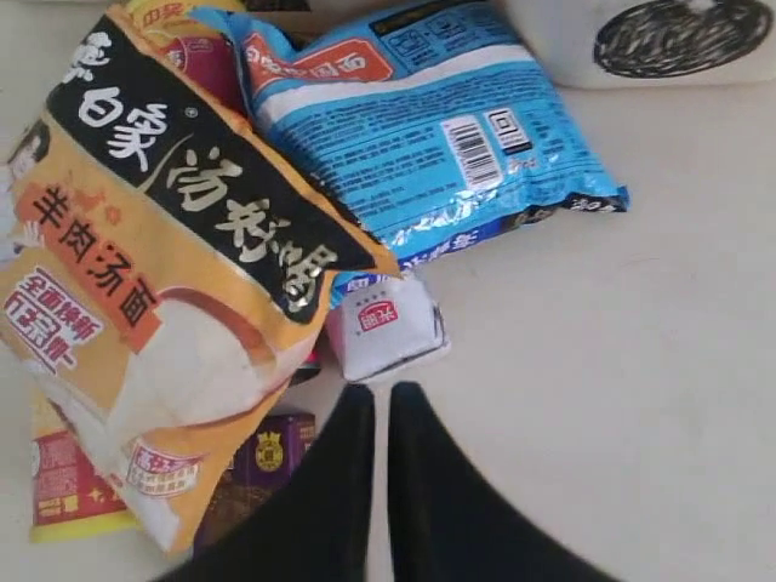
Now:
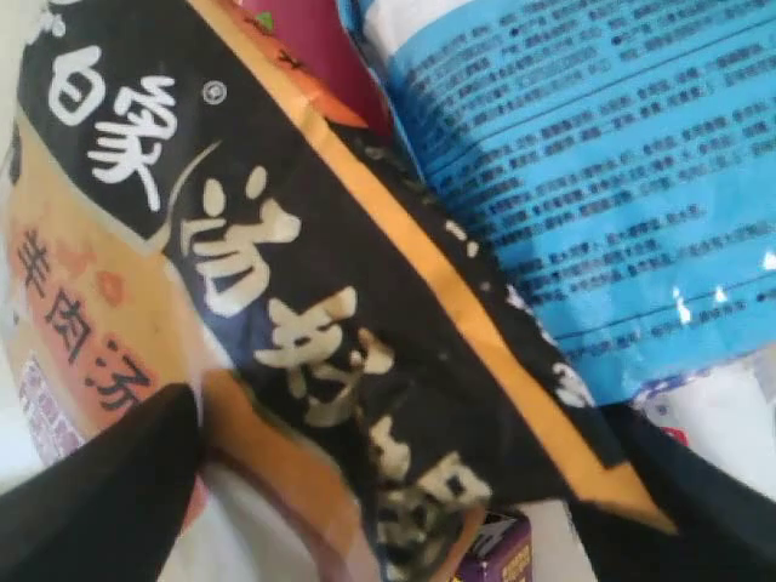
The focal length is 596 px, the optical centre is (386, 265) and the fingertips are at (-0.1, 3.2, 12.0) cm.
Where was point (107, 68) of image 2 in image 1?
[124, 98]
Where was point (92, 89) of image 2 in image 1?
[114, 108]
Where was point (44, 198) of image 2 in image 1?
[68, 168]
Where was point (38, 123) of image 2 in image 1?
[68, 126]
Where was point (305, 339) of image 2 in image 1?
[246, 216]
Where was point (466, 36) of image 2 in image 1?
[311, 116]
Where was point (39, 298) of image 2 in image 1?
[54, 228]
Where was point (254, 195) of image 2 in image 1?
[213, 158]
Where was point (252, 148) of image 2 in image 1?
[211, 139]
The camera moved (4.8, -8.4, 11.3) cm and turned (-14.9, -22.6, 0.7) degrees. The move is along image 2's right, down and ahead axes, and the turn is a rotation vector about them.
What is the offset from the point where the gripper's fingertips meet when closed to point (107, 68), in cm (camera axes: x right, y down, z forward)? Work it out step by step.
Match in image 1: (124, 98)
Lens distortion: small
With the camera's turn undone = (124, 98) rotated by (14.9, 22.6, -0.7) degrees = (359, -61)
Shift in x = 359 - 107 = 252 px
Pixels from centre = 359 - 386 = -27 px
Depth = (focal length · move right - pixels from centre · move ahead) / shift = (596 · 4.8 - (-27) · 11.3) / 252 = (2860.8 - (-305.1)) / 252 = 3165.9 / 252 = 12.6 cm
Right of the camera = (x - centre x) · depth / focal length = (107 - 386) · 12.6 / 596 = -5.9 cm
Down from the camera = (y - centre y) · depth / focal length = (68 - 265) · 12.6 / 596 = -4.2 cm
From the fingertips = (right, down, depth) - fingertips = (-5.9, -4.2, 12.6) - (-0.1, 3.2, 12.0) = (-5.8, -7.4, 0.6) cm
Between the fingers? no
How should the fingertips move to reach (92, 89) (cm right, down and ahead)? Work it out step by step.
Match in image 1: (114, 108)
Lens distortion: small
With the camera's turn undone = (114, 108) rotated by (14.9, 22.6, -0.7) degrees = (351, -48)
Shift in x = 351 - 92 = 259 px
Pixels from centre = 351 - 386 = -35 px
Depth = (focal length · move right - pixels from centre · move ahead) / shift = (596 · 4.8 - (-35) · 11.3) / 259 = (2860.8 - (-395.5)) / 259 = 3256.3 / 259 = 12.6 cm
Right of the camera = (x - centre x) · depth / focal length = (92 - 386) · 12.6 / 596 = -6.2 cm
Down from the camera = (y - centre y) · depth / focal length = (89 - 265) · 12.6 / 596 = -3.7 cm
From the fingertips = (right, down, depth) - fingertips = (-6.2, -3.7, 12.6) - (-0.1, 3.2, 12.0) = (-6.1, -6.9, 0.6) cm
Between the fingers? no
